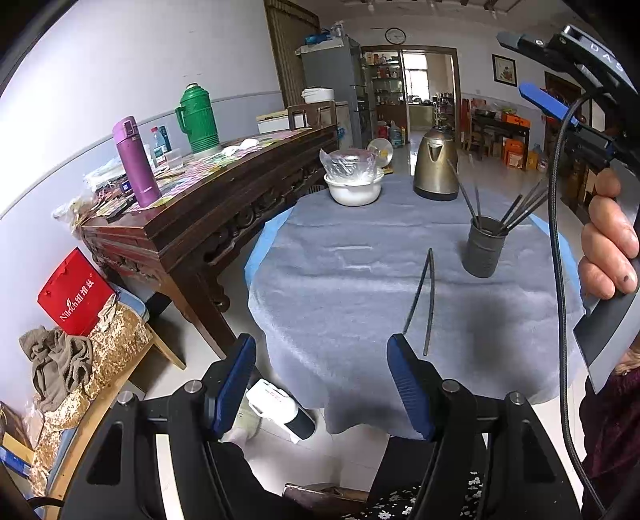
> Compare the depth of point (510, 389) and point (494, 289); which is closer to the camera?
Between point (510, 389) and point (494, 289), the one that comes first in depth is point (510, 389).
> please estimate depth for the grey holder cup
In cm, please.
The estimated depth of the grey holder cup from the camera is 38.5cm.
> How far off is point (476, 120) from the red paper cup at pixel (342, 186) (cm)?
This image doesn't seem to have a red paper cup in it.
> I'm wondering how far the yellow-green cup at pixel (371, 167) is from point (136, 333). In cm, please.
I don't see any yellow-green cup in this image.
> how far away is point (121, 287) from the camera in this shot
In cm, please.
The camera sees point (121, 287) at a depth of 104.0cm.
